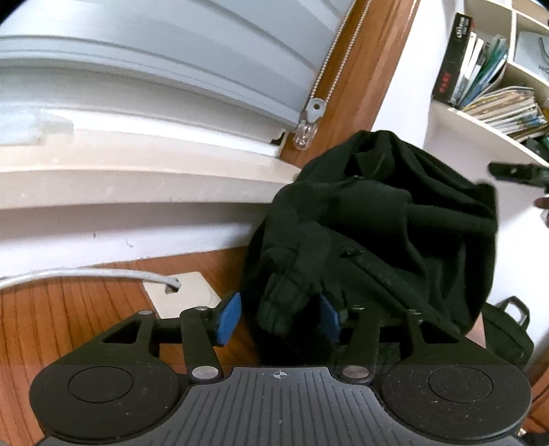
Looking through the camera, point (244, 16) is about 0.229 m away.
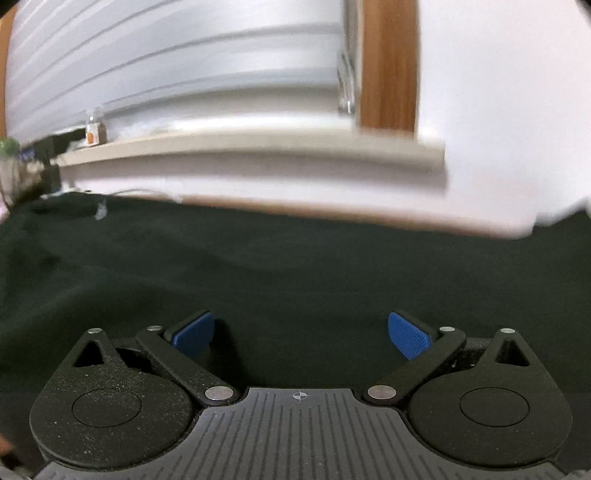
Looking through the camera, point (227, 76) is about 0.394 m away.
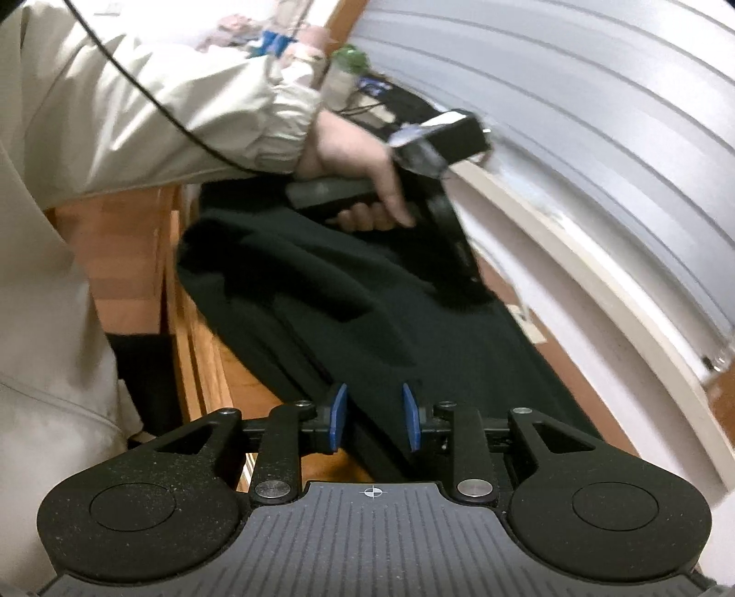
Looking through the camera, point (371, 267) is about 0.247 m away.
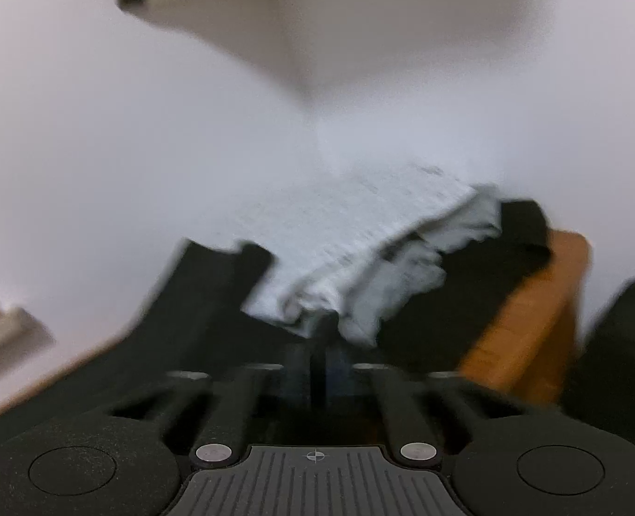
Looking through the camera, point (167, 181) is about 0.458 m away.
